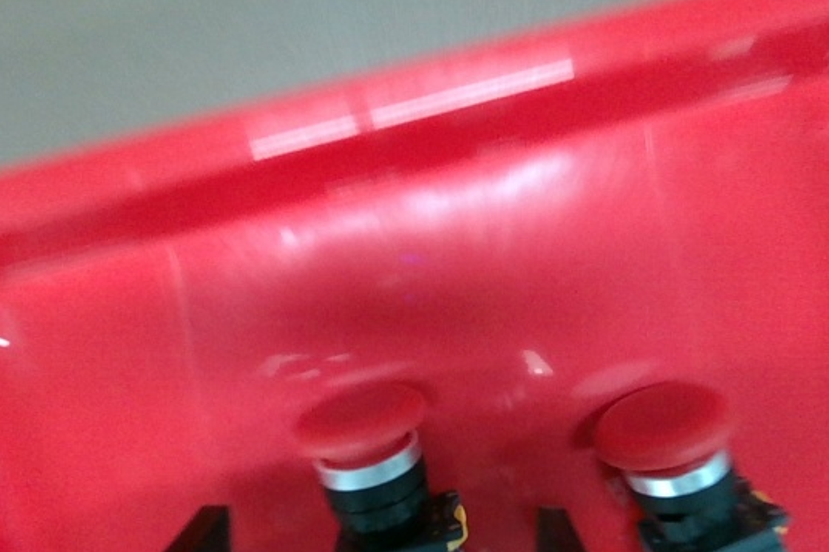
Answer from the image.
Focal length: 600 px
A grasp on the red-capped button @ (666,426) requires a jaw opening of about 3.7 cm.
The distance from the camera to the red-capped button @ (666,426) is 16.1 cm.
